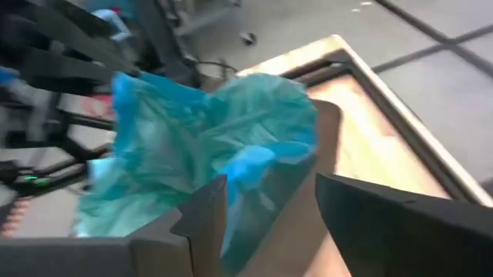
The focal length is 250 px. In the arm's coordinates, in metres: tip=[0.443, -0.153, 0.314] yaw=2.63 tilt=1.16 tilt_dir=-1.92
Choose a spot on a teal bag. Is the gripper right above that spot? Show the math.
Teal bag: pixel (166, 122)
Going straight down, the gripper lands: below the picture
Offset right in the picture ≈ -0.093 m
Offset up in the picture ≈ 0.096 m
Picture right, in the arm's axes = (cos(yaw), sin(yaw)) = (cos(2.63), sin(2.63)) = (-0.872, 0.490)
Picture up, in the arm's axes = (-sin(yaw), cos(yaw)) = (-0.490, -0.872)
Move = offset right × picture right + offset up × picture up = -0.093 × (-0.872, 0.490) + 0.096 × (-0.490, -0.872) = (0.034, -0.129) m
Goal = tip + move = (0.443, -0.153) + (0.034, -0.129) = (0.477, -0.282) m
Length of the move = √(0.034² + (-0.129)²) = 0.133 m
Lined up (within 0.02 m)? 0.133 ≥ 0.02, so no
